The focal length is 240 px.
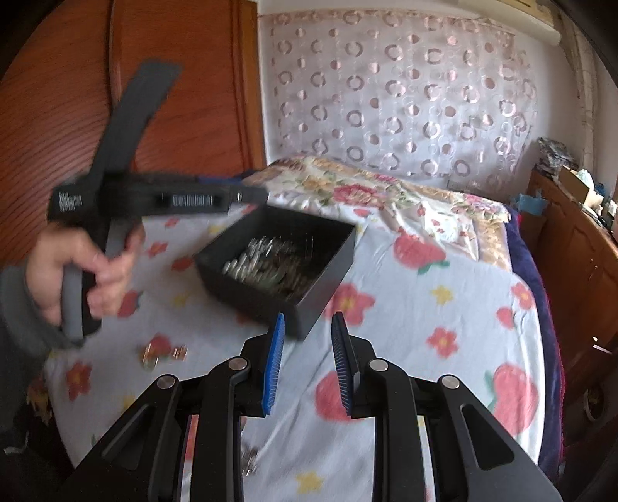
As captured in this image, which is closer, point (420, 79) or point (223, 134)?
point (223, 134)

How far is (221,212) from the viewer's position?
13.8 centimetres

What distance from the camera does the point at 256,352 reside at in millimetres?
85

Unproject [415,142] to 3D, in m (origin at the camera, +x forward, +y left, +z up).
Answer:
(1.592, -0.857, 0.943)

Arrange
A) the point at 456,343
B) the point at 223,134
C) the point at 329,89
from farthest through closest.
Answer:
the point at 329,89, the point at 223,134, the point at 456,343

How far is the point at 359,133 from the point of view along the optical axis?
175.0 centimetres

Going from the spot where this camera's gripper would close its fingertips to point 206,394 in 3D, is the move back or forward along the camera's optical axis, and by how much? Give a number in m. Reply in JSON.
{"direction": "back", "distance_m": 0.070}

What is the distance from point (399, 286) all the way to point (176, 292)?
0.855 feet

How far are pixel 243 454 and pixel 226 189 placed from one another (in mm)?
186

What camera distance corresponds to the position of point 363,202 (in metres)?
0.984

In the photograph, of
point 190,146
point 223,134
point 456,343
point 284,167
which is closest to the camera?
point 456,343

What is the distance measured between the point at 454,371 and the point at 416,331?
56 mm

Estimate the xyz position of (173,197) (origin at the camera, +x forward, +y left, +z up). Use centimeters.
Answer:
(11.3, 7.4, 3.5)

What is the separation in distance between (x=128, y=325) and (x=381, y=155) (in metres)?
2.022

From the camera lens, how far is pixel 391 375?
0.069m

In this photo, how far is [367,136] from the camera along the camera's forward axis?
5.704ft

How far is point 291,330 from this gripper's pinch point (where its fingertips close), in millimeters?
72

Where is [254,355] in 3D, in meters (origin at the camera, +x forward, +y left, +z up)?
(0.083, 0.020, -0.036)

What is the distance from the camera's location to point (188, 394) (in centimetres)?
6.2

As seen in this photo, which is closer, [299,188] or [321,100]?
[299,188]

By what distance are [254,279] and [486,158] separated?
2.001 meters

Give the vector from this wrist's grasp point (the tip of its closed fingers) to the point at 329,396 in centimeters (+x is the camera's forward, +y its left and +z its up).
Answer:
(3.6, -1.6, -7.0)

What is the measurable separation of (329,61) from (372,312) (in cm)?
205.7

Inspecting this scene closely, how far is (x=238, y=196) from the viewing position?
17.7cm

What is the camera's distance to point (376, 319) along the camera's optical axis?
221 millimetres

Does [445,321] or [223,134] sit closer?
[445,321]

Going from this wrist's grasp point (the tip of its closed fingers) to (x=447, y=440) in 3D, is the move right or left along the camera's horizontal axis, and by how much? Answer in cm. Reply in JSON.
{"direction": "right", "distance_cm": 3.9}
